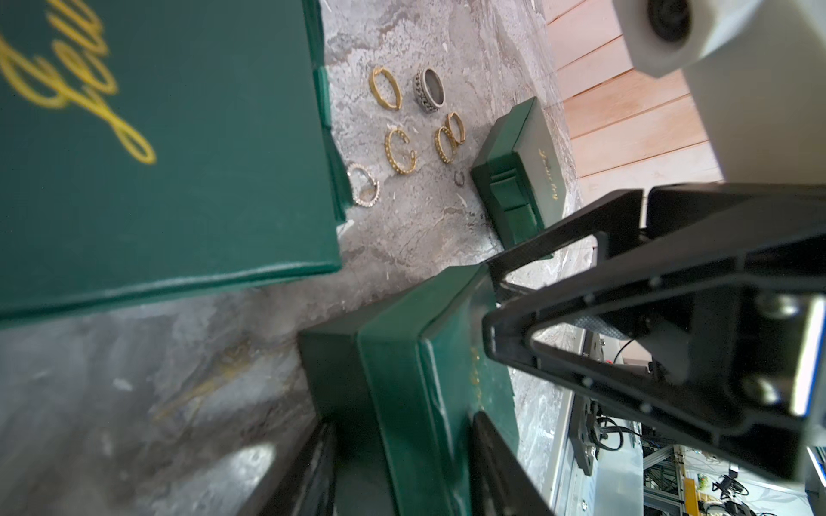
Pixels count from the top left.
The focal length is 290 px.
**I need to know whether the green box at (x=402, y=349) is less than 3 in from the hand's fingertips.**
Yes

